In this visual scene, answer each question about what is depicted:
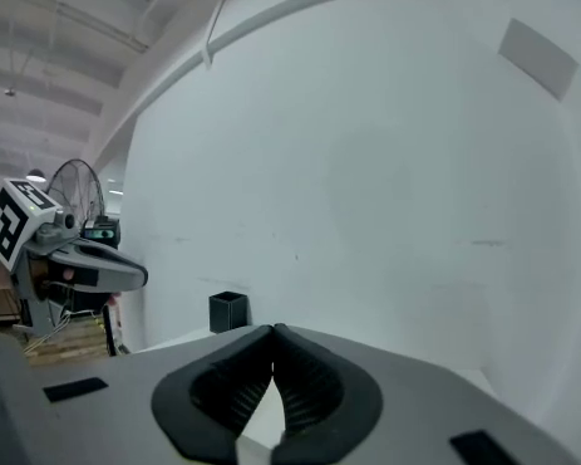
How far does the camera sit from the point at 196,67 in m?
0.890

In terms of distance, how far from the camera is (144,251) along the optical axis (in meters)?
0.959

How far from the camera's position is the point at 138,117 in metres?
1.272

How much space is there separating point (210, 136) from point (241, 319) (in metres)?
0.765

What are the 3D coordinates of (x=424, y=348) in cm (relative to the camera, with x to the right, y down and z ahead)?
(33.4, 28.3, 37.9)

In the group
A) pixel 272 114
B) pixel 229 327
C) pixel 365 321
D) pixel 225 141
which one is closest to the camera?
pixel 365 321

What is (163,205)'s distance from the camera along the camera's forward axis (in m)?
0.879

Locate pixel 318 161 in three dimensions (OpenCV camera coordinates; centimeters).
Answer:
(8.2, -20.5, 52.9)

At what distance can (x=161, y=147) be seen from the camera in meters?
0.959

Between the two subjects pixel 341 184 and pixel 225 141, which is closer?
pixel 341 184

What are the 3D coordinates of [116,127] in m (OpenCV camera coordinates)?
(-2.003, -1.229, 1.496)

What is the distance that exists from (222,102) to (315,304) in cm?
90.9

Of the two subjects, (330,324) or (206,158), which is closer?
(330,324)

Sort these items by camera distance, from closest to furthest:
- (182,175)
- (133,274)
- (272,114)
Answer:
1. (133,274)
2. (272,114)
3. (182,175)

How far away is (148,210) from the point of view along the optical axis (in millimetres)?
965

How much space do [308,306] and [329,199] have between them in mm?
302

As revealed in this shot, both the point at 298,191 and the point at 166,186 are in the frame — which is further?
the point at 166,186

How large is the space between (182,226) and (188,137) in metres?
0.466

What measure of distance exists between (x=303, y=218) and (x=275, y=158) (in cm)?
22.0

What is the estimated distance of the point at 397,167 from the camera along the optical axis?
438mm

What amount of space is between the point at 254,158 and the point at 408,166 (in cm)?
47.7

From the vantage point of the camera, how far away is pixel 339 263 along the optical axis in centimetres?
48.8

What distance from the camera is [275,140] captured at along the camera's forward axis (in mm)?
594
